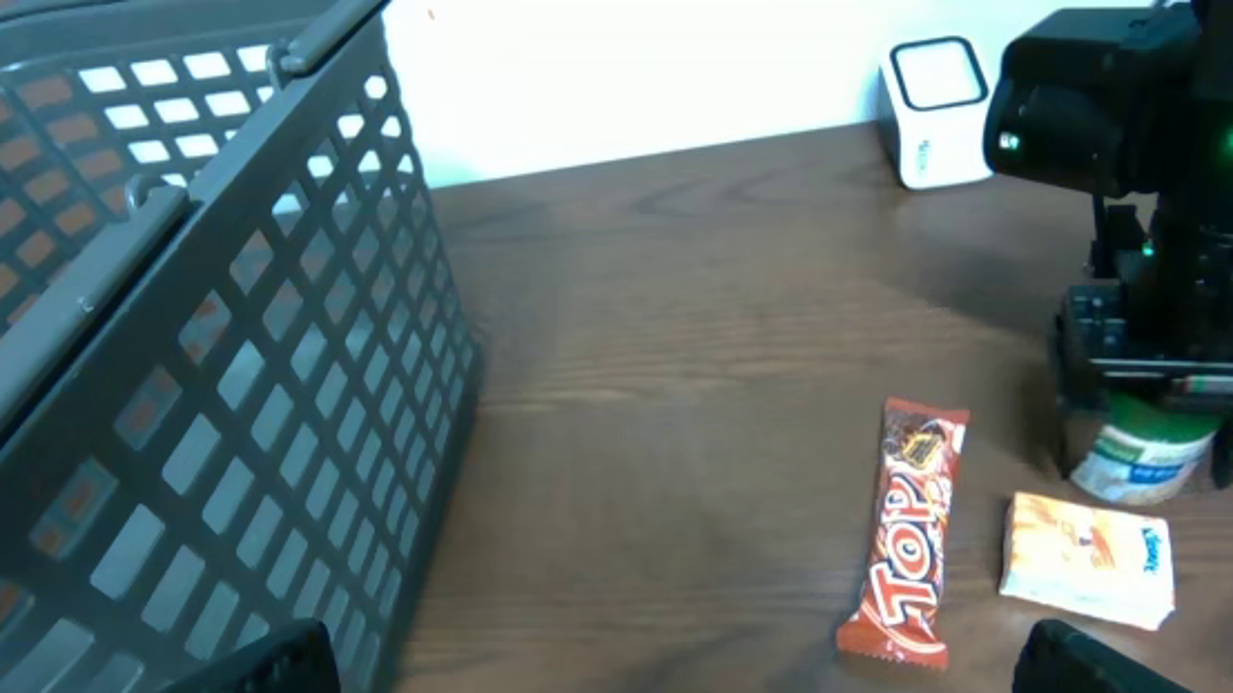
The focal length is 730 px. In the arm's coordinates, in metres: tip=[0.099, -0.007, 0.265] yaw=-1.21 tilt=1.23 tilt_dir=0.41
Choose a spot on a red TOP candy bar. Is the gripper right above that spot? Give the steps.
Red TOP candy bar: at (884, 633)
Where the gripper would land: below the picture
Gap right in the picture ≈ 0.074 m
Gap up in the picture ≈ 0.126 m
Picture right, in the arm's axes = (cos(yaw), sin(yaw)) = (cos(-1.21), sin(-1.21)) = (0.353, -0.936)
Picture up, in the arm's axes = (-sin(yaw), cos(yaw)) = (0.936, 0.353)
Move = gap right · picture right + gap up · picture up = 0.074 · (0.353, -0.936) + 0.126 · (0.936, 0.353) = (0.144, -0.025) m
Goal = tip + move = (0.099, -0.007) + (0.144, -0.025) = (0.243, -0.032) m
Length of the move = √(0.144² + (-0.025)²) = 0.146 m
Lined up (within 0.02 m)? 0.146 ≥ 0.02, so no
